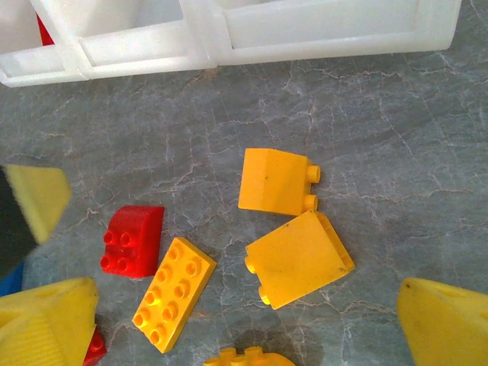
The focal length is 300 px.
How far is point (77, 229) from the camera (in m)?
0.247
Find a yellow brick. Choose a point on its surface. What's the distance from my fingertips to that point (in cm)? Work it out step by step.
Where the fingertips would meet: at (248, 292), depth ≈ 9.3 cm
Yellow brick: at (302, 255), depth ≈ 13.3 cm
Ahead = object depth − fingertip depth = 13.3 − 9.3 = 4.0 cm
Right of the fingertips ≈ 2.4 cm
Down from the fingertips ≈ -0.2 cm
Distance = √(ahead² + right² + down²) = √(4.0² + 2.4² + (-0.2)²) = 4.7 cm
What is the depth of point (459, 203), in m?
0.138
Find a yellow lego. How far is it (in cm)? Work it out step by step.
Pixel: (178, 284)
Edge pixels: (149, 338), (197, 247)
Span in pixels = √((197 − 149)² + (338 − 247)²) = 103 px
True span ≈ 6.2 cm
Distance from the camera = focal length × true span ÷ span in pixels = 300 × 6.2 ÷ 103 = 18.1 cm
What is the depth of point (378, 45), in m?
0.137
